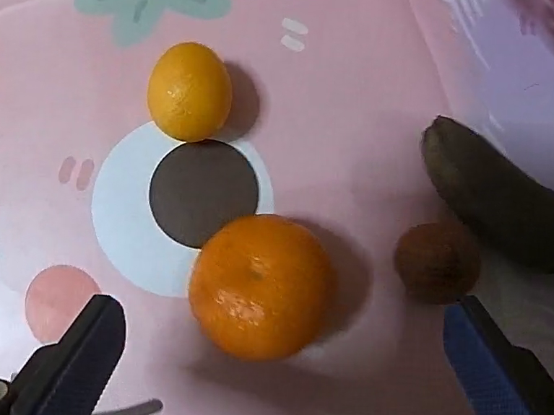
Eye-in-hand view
Prompt: If the column index for the blackened banana at (535,210) were accidentally copied from the small brown fruit at (438,262), would it be too small or too large, with columns numbered left to right?
Response: too small

Prompt: If you crop this photo from the bottom edge upward, is the worktop at (355,69) the last of the two to be cut away, compared with the blackened banana at (535,210)?
Response: yes

Prompt: Would a depth camera at this viewpoint give the worktop at (355,69) a lesser depth reading than the large mandarin at (261,287)?
Response: no

Prompt: Right or left: which direction should I push the blackened banana at (535,210) to widen its gap from the photo's centre line?
Response: right

Prompt: Which of the small brown fruit at (438,262) or the large mandarin at (261,287) does not have the other one to its left, from the camera's view?
Response: the large mandarin

Prompt: Which arrow key, right or left, moves a cursor on this image from the worktop at (355,69) toward the large mandarin at (261,287)?
Response: left

